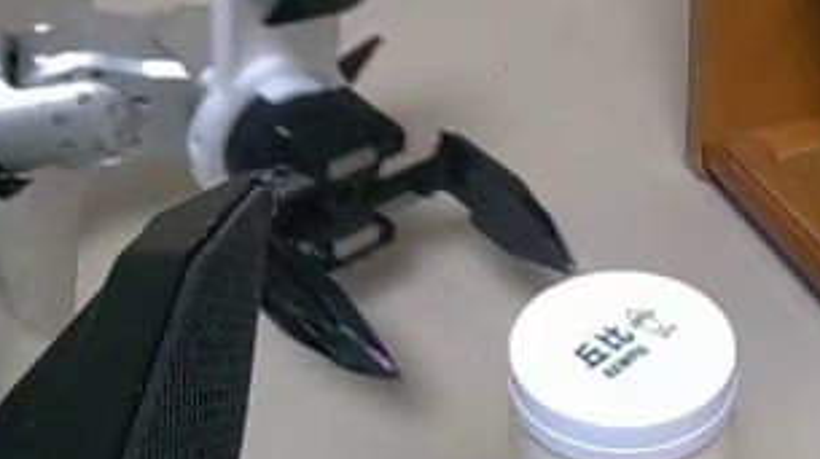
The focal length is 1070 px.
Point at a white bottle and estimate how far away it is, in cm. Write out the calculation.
Location: (619, 355)
Edge pixels: (517, 438), (729, 438)
Apparent size = 729 - 517 = 212 px
Actual size ≈ 4.7 cm
Distance from the camera = focal length * actual size / apparent size = 1070 * 4.7 / 212 = 23.7 cm
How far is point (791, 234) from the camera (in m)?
0.383
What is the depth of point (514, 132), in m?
0.494
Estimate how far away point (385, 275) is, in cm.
41.6
